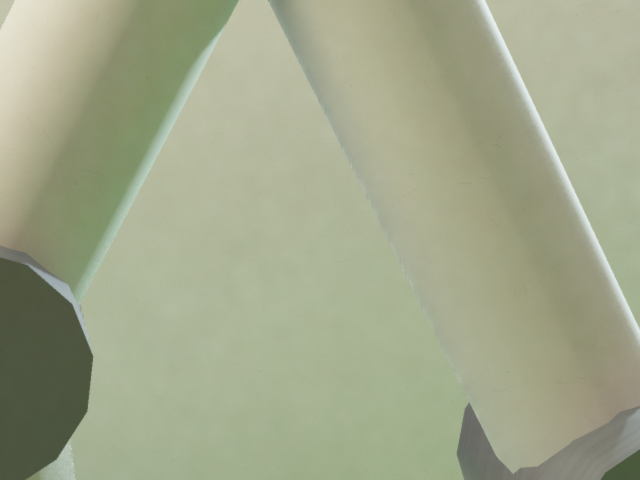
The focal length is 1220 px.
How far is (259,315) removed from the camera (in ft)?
2.527

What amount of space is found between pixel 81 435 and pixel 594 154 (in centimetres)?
42.9

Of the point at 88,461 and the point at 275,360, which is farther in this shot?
the point at 88,461

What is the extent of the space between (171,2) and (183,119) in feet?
1.361

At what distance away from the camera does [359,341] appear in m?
0.743

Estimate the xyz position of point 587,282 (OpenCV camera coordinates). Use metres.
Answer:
(0.079, 0.013, 0.362)

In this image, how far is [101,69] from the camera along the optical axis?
1.114 ft

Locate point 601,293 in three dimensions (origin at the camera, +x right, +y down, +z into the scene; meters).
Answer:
(0.084, 0.016, 0.365)

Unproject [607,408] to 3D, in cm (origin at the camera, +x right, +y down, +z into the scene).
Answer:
(8.5, 5.0, 36.3)

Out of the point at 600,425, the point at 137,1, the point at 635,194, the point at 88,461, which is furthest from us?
the point at 88,461

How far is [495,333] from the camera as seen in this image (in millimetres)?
361

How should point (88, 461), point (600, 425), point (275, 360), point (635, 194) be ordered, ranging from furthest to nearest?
1. point (88, 461)
2. point (275, 360)
3. point (635, 194)
4. point (600, 425)

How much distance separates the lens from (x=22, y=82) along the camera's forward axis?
1.122 ft

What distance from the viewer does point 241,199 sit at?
75.1cm

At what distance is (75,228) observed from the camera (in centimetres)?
35.3

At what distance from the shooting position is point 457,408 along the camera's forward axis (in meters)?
0.725

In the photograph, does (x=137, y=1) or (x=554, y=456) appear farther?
(x=554, y=456)

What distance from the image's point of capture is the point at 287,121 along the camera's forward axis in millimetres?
721

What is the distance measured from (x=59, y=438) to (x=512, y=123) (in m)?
0.159

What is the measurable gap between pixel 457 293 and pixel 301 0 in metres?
0.097

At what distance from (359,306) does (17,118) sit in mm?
415

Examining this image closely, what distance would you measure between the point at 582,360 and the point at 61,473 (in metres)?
0.165
